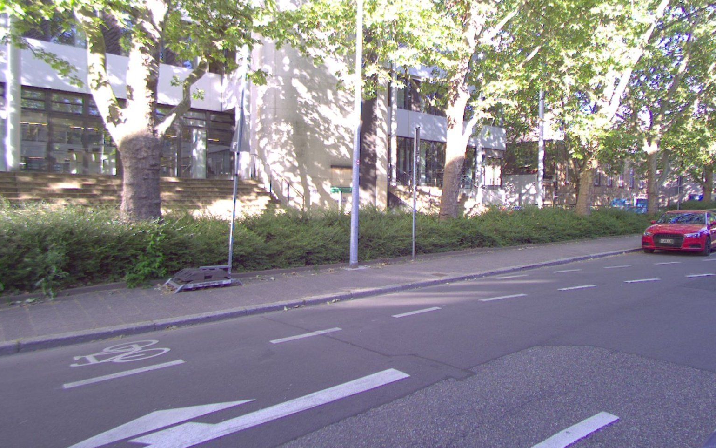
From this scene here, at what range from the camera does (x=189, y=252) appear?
8.21 meters

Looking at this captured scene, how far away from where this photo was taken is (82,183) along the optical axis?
14095 mm

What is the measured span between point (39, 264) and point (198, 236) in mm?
2667

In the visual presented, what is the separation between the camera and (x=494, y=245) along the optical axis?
14.2 meters

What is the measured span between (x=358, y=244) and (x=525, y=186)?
38.2 m

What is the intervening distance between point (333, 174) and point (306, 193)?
1.64 m

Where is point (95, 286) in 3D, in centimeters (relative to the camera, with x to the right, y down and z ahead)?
(-405, 92, 719)

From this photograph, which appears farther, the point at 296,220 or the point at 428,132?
the point at 428,132

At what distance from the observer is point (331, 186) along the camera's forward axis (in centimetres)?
1988

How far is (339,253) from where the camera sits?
34.1 feet

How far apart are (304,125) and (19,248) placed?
43.0 ft

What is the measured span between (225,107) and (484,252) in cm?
1405

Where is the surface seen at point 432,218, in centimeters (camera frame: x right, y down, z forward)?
(225, -16, 1396)

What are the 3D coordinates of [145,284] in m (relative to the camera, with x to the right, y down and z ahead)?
(-3.46, 0.94, 7.60)

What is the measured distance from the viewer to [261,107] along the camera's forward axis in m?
18.8

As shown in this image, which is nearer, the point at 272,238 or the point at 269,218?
the point at 272,238

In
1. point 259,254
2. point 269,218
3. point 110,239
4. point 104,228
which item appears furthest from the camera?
point 269,218

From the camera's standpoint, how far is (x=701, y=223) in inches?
572

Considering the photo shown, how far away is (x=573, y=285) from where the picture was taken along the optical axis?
870 cm

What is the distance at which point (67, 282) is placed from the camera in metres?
7.08

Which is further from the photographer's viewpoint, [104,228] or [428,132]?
[428,132]

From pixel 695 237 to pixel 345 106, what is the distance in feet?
44.6

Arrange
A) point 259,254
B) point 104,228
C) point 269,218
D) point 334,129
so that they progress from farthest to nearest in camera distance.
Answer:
point 334,129, point 269,218, point 259,254, point 104,228
